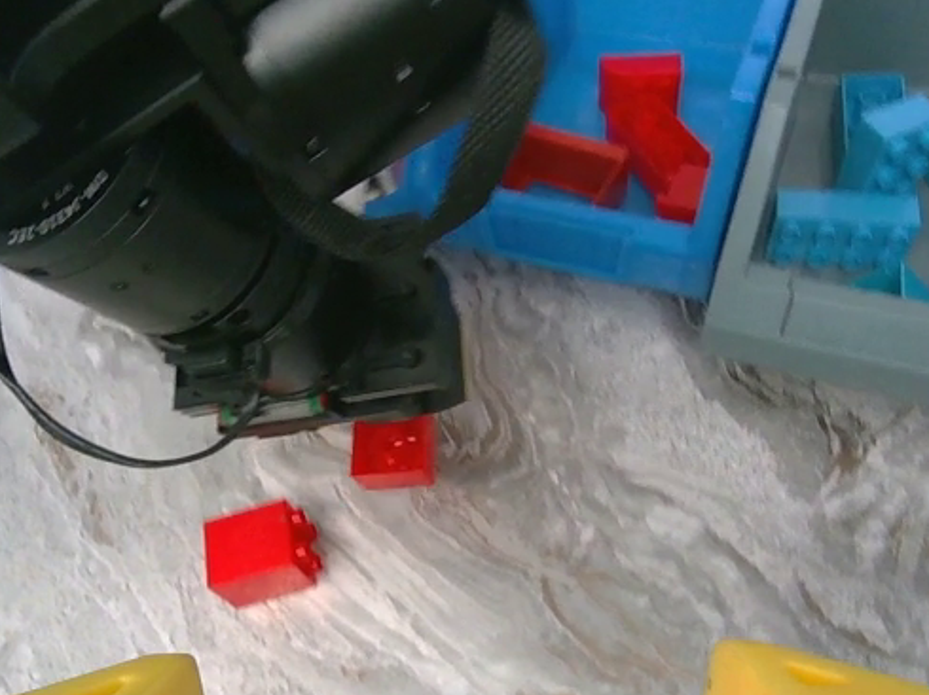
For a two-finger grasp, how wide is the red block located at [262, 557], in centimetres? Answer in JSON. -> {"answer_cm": 4.7}
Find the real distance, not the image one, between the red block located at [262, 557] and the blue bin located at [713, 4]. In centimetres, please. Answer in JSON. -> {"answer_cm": 41.9}
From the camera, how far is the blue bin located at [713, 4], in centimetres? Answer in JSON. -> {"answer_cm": 45.2}
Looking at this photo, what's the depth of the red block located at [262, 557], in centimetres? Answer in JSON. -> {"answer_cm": 31.1}
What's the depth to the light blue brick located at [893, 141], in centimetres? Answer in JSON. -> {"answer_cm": 33.0}
